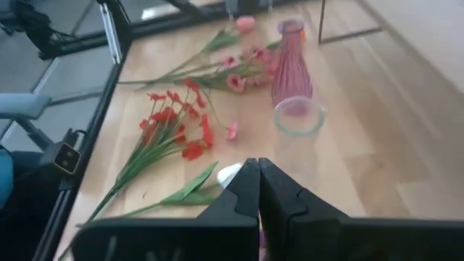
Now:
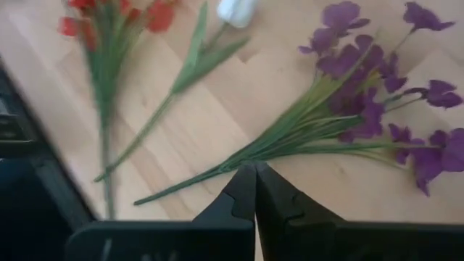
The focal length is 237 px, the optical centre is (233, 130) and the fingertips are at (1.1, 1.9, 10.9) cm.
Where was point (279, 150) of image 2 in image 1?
out of view
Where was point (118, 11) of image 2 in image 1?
[173, 132]
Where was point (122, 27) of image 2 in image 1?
[169, 142]
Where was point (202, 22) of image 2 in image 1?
[206, 173]
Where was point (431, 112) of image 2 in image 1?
out of view
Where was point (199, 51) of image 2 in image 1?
[192, 189]
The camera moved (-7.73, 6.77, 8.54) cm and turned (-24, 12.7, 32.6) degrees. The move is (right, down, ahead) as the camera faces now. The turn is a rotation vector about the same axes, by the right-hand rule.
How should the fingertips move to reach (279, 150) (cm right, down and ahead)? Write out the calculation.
Same point in image 1: out of view, so can't triangulate
Estimated depth ≈ 21.4 cm
Right of the camera = (x - centre x) * depth / focal length = (279 - 233) * 21.4 / 237 = 4.2 cm
Down from the camera = (y - centre y) * depth / focal length = (150 - 130) * 21.4 / 237 = 1.8 cm
Offset = (right, down, depth) - fingertips = (4.2, 1.8, 21.4) - (1.1, 1.9, 10.9) = (3.1, -0.1, 10.5) cm
Would the fingertips close on that exact spot? no
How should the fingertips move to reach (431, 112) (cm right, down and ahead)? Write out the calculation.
Same point in image 1: out of view, so can't triangulate
Estimated depth ≈ 20.9 cm
Right of the camera = (x - centre x) * depth / focal length = (431 - 233) * 20.9 / 237 = 17.5 cm
Down from the camera = (y - centre y) * depth / focal length = (112 - 130) * 20.9 / 237 = -1.6 cm
Offset = (right, down, depth) - fingertips = (17.5, -1.6, 20.9) - (1.1, 1.9, 10.9) = (16.4, -3.5, 10.0) cm
Would the fingertips close on that exact spot? no
